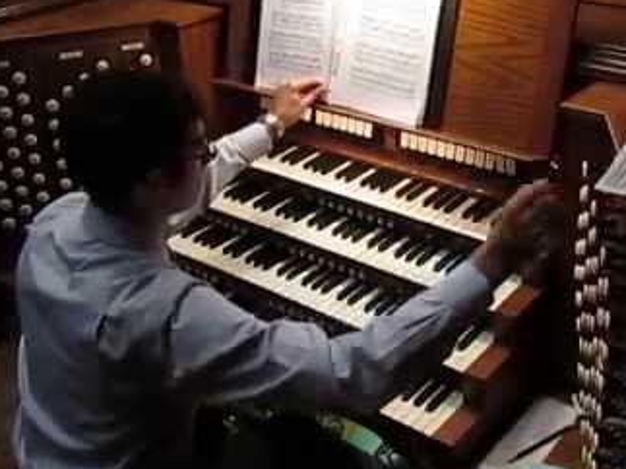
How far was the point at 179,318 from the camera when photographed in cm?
152

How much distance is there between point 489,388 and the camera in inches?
89.5

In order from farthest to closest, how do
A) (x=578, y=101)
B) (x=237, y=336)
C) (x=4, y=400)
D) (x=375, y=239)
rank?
(x=4, y=400), (x=375, y=239), (x=578, y=101), (x=237, y=336)

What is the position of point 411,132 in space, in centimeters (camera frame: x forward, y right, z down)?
(238, 27, -28)

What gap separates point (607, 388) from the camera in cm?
176

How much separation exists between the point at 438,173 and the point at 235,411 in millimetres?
845

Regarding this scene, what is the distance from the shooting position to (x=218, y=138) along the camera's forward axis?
2844mm

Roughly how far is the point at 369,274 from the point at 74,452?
98 centimetres

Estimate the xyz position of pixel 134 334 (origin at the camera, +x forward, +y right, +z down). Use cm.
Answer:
(152, -30, 16)

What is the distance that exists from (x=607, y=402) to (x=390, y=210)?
839 mm

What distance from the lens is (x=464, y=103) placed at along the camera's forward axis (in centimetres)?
226

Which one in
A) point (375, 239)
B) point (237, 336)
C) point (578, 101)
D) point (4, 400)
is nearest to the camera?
point (237, 336)

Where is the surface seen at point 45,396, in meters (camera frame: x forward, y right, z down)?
(1.69, -0.49, 0.29)

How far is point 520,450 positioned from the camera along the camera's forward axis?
2421 millimetres

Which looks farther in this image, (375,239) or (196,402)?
(375,239)

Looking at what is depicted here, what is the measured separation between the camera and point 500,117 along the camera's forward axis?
2.19m

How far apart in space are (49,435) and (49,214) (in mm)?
416

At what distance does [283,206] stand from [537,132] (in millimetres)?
855

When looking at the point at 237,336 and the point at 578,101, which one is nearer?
the point at 237,336

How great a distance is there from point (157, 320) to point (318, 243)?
1015 millimetres

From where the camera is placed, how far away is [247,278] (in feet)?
8.35

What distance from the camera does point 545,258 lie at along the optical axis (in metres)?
2.30

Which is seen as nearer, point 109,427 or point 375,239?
point 109,427
